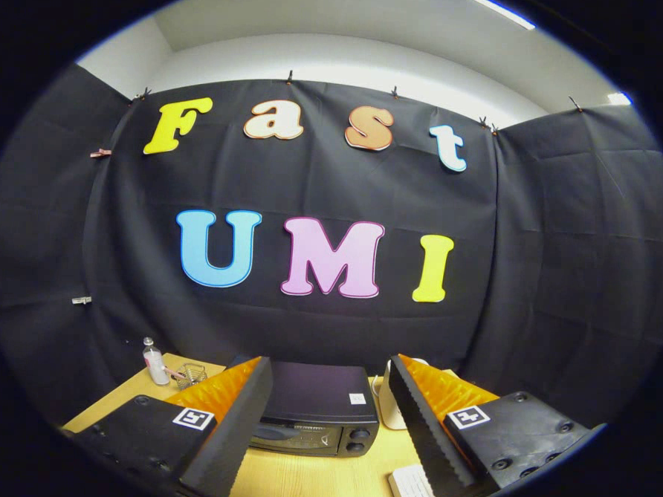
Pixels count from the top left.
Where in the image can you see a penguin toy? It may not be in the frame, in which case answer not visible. not visible
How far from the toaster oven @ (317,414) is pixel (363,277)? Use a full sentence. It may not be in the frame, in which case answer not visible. From pixel (363,277) to the toaster oven @ (317,414) it is 594 millimeters.
